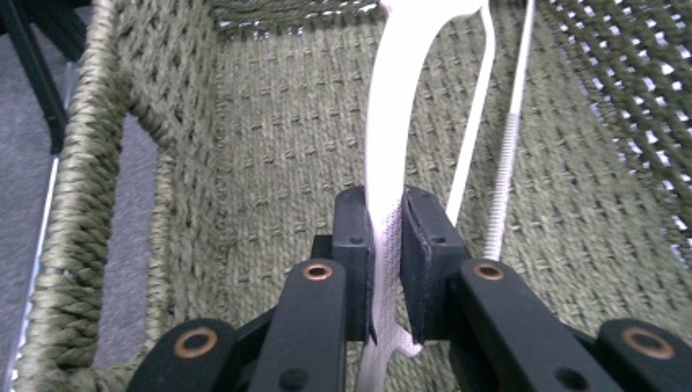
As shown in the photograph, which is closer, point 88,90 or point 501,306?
point 501,306

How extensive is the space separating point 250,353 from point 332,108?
0.625 ft

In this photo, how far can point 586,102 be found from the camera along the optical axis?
0.764ft

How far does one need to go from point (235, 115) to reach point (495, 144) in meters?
0.168

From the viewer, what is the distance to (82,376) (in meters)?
0.075

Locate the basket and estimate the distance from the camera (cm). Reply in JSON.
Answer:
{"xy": [270, 139], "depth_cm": 22.6}

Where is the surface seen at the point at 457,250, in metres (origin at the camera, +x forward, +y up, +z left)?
(0.076, -0.012, -0.024)

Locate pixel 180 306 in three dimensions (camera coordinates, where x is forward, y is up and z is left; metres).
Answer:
(0.134, -0.042, 0.063)

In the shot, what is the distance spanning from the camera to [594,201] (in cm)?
20.4

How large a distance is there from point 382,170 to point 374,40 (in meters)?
0.200

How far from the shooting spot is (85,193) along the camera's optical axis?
8.7 cm

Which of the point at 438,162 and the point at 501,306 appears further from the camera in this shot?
the point at 438,162

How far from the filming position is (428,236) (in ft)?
0.260

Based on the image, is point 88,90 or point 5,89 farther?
point 5,89

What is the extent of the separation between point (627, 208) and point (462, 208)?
0.094m

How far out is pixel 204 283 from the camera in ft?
0.538

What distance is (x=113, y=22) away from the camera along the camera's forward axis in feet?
0.368

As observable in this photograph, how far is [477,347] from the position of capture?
0.069 m
